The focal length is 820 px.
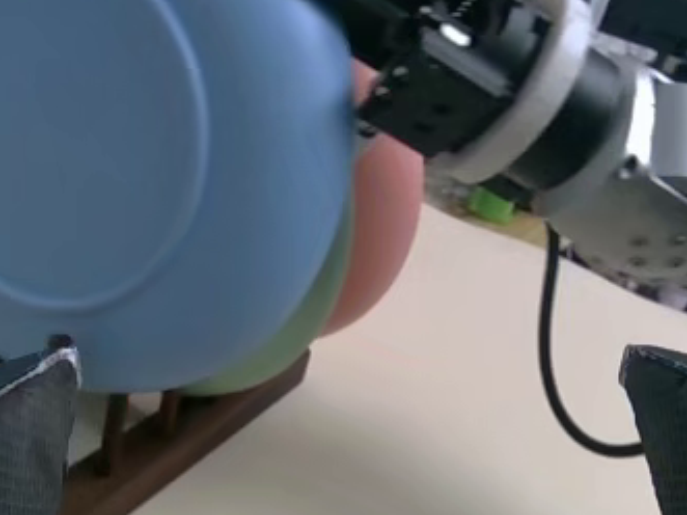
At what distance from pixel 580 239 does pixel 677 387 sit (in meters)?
0.198

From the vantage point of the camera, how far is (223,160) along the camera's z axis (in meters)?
0.225

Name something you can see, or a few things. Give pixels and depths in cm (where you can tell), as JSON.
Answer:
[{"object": "green plate", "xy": [310, 333], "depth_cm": 29.8}, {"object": "pink plate", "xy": [385, 227]}]

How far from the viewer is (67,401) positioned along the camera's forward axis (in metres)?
0.097

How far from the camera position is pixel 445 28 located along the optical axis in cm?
23.6

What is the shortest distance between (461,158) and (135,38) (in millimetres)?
103

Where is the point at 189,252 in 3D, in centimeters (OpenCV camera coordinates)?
(-4.4, -0.1, 23.1)

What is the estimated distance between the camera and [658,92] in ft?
0.905

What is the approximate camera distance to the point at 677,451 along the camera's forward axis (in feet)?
0.303

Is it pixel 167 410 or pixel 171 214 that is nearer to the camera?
pixel 171 214

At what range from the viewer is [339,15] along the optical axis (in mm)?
237

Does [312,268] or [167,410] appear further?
[167,410]

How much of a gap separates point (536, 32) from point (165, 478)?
0.734 feet

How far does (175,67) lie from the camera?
220 millimetres

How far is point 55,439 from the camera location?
90 mm

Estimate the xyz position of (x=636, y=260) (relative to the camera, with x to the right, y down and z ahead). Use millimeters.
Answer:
(98, 1, 283)
